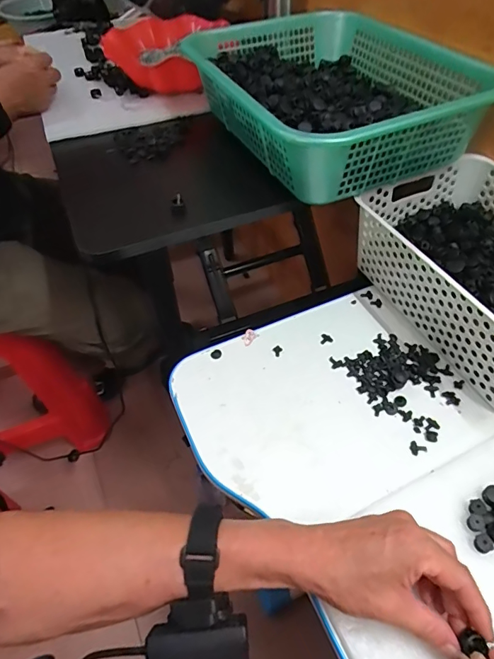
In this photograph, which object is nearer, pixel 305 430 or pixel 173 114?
pixel 305 430

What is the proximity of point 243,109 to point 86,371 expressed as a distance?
832mm

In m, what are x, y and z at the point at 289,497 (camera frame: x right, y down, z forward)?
(0.040, 0.158, 0.424)

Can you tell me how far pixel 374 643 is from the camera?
339mm

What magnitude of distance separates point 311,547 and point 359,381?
0.209m

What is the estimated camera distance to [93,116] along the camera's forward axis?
28.13 inches

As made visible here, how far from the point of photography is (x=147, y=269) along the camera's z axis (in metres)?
0.802

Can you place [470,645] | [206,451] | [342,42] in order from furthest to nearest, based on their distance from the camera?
[342,42], [206,451], [470,645]

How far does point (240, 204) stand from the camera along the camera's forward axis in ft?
1.731

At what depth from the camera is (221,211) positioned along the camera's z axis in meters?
0.527

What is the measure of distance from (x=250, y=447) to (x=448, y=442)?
196 mm

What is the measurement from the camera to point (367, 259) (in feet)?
1.885

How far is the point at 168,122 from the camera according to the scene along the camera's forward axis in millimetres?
691

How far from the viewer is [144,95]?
74.2cm

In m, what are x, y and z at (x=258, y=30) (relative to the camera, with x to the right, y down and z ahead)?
(0.018, -0.455, 0.677)

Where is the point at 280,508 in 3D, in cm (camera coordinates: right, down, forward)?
(3.1, 16.5, 41.8)

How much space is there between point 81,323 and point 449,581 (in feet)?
2.210

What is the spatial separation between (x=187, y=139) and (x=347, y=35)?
1.016 ft

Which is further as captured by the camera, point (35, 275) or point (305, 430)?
point (35, 275)

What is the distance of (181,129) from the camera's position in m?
0.680

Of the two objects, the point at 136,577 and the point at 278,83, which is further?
the point at 278,83

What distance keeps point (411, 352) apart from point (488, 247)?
15.5 cm

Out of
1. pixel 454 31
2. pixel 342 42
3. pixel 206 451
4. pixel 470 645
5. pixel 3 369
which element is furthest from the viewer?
pixel 3 369
